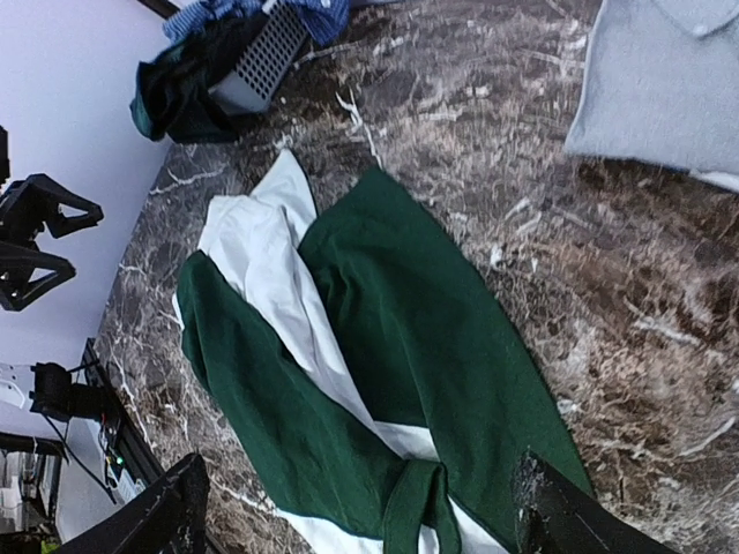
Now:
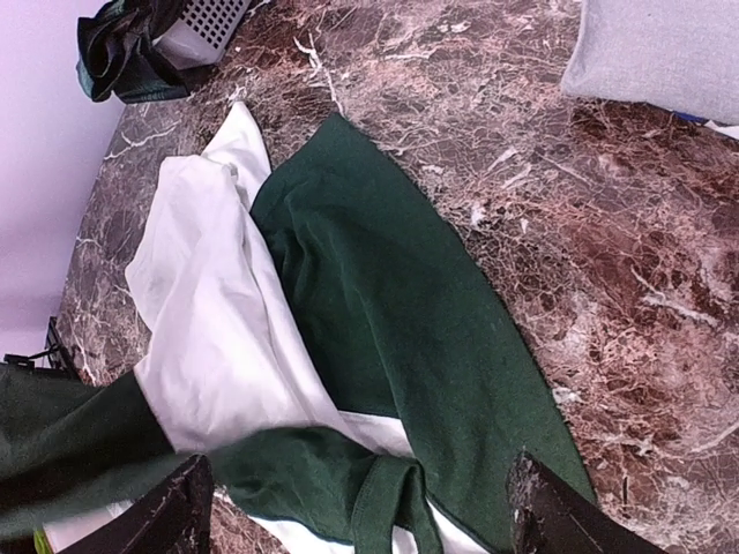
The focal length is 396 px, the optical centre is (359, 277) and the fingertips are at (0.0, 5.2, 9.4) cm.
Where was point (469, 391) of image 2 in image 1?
[486, 403]
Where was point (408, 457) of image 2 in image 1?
[433, 461]
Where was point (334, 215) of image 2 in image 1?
[374, 254]
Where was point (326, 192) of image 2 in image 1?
[367, 234]
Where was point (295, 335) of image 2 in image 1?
[338, 355]
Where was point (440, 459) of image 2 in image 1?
[460, 461]
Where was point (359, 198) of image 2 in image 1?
[395, 240]
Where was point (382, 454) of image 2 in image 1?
[411, 458]
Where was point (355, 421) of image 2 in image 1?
[388, 431]
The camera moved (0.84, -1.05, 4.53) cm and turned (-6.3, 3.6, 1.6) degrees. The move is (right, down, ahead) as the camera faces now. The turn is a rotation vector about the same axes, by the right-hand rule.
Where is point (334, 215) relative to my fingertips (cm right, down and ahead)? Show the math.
Same point in image 1: (374, 254)
Lens distortion: small
Corrected for the turn = (374, 254) rotated by (6.3, -3.6, -1.6) degrees = (348, 210)
Shift in x = 348 − 334 = 14 px
Pixels from centre = 348 − 359 = -11 px
Depth = (focal length × move right − pixels from centre × move ahead) / shift = (396 × 0.84 − (-11) × 4.53) / 14 = (332.64 − (-49.83)) / 14 = 382.47 / 14 = 27.3 cm
Right of the camera = (x − centre x) × depth / focal length = (334 − 359) × 27.3 / 396 = -1.7 cm
Down from the camera = (y − centre y) × depth / focal length = (215 − 277) × 27.3 / 396 = -4.3 cm
From the fingertips = (right, down, depth) − fingertips = (-1.7, -4.3, 27.3) − (0.0, 5.2, 9.4) = (-1.7, -9.5, 17.9) cm
Is that point where the fingertips would close? no
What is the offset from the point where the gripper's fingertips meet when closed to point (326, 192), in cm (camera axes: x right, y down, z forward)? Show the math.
Same point in image 1: (367, 234)
Lens distortion: too large to triangulate
Depth ≈ 29.3 cm
Right of the camera = (x − centre x) × depth / focal length = (326 − 359) × 29.3 / 396 = -2.4 cm
Down from the camera = (y − centre y) × depth / focal length = (192 − 277) × 29.3 / 396 = -6.3 cm
From the fingertips = (right, down, depth) − fingertips = (-2.4, -6.3, 29.3) − (0.0, 5.2, 9.4) = (-2.4, -11.5, 19.9) cm
Is that point where the fingertips would close? no
